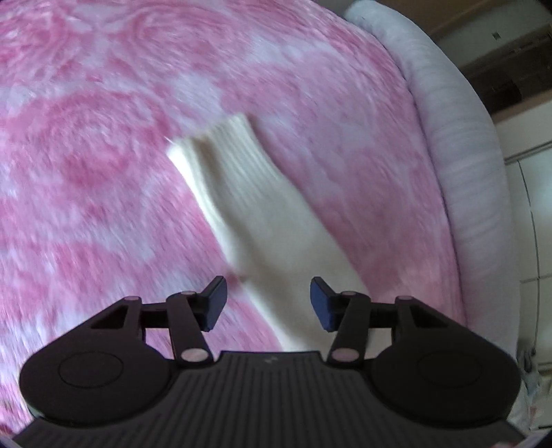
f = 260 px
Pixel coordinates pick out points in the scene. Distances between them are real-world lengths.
From the spot at pixel (362, 175) to the spot at pixel (114, 62) it is 25.4 centimetres.
The image puts the spot at pixel (285, 134) at a depth of 20.6 centimetres.
Measured from the camera, the spot at pixel (285, 212) is 18.9 centimetres away.
As far as I can tell, the spot at pixel (362, 175) is 26.4 centimetres from the camera.
